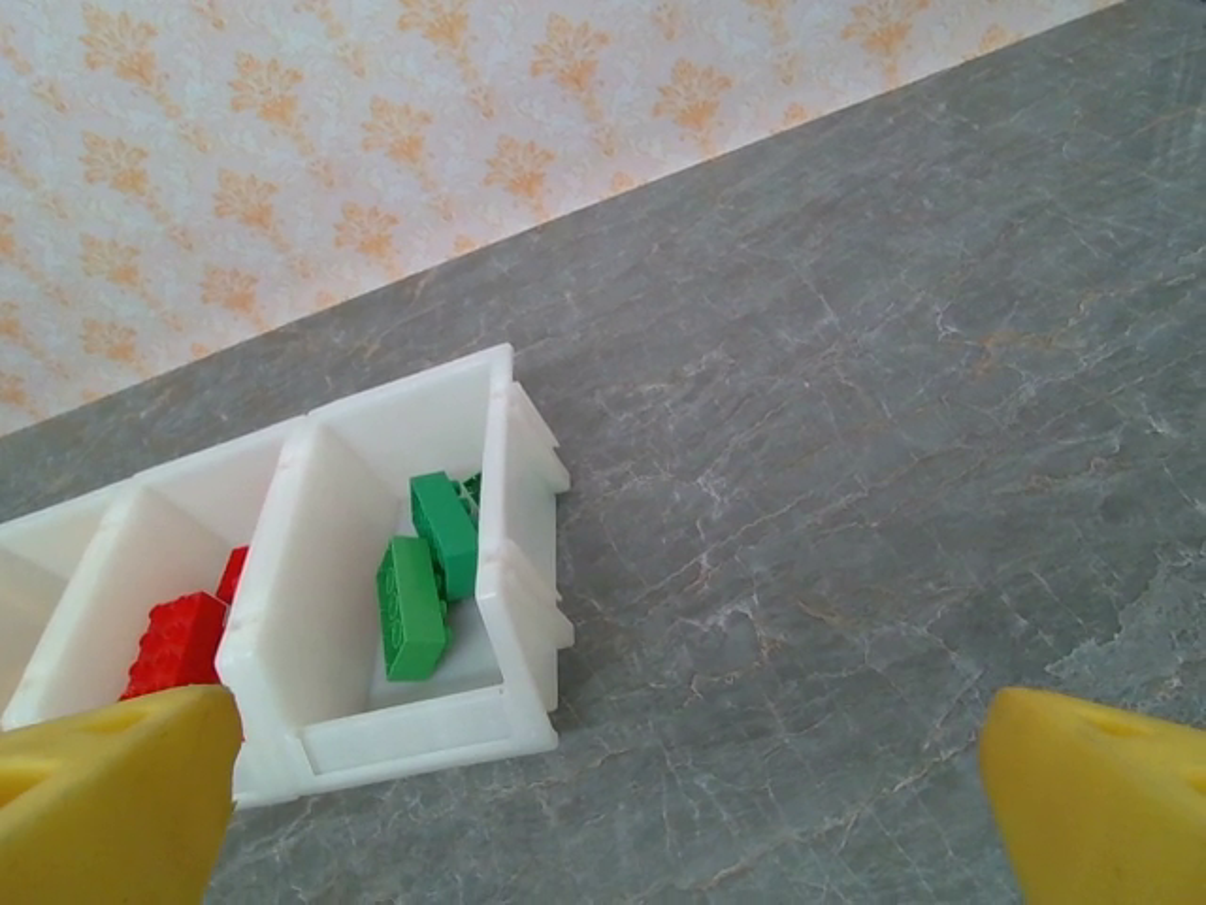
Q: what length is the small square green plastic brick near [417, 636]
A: Somewhere around 6.8 cm.
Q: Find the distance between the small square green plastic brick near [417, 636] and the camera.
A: Estimated at 32.6 cm.
